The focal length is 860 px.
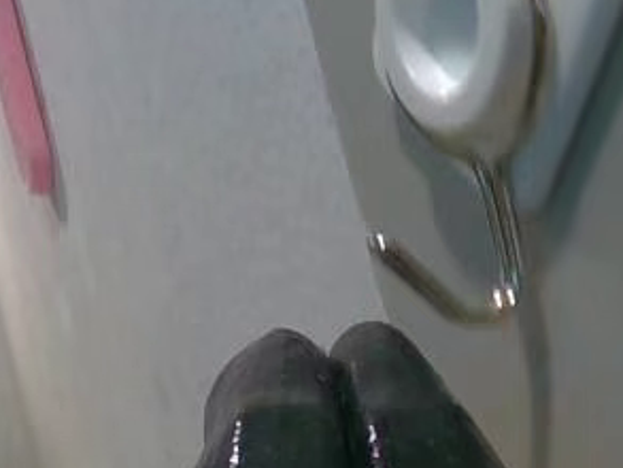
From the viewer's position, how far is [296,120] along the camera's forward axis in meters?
0.186

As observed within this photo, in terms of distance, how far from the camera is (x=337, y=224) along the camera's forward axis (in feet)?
0.581

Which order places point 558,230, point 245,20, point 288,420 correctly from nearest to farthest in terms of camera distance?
point 288,420
point 558,230
point 245,20

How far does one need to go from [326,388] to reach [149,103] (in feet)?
0.757

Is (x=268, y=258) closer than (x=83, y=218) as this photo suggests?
Yes

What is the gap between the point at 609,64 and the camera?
96mm

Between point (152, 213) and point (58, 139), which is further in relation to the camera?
point (58, 139)

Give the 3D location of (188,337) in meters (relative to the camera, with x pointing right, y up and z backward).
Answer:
(-0.047, -0.039, -0.323)

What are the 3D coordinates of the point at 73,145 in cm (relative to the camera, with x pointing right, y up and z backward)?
(-12.7, 4.7, -45.8)

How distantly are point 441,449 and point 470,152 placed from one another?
0.055 meters

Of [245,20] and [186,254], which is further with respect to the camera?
[186,254]

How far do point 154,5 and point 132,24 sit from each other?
0.101ft

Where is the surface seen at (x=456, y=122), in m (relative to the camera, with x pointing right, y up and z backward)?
(0.018, 0.014, -0.113)

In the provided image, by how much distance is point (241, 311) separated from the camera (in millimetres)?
252

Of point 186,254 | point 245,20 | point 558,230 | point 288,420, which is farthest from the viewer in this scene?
point 186,254

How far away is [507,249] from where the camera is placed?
0.383ft

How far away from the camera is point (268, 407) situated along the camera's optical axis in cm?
7.2

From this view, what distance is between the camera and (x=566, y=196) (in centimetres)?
10.6

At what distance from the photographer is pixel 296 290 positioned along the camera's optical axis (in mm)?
207

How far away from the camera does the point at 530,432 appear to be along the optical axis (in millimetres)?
121

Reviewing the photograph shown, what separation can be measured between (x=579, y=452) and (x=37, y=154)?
1.502 feet

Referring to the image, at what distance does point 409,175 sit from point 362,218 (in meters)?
0.027
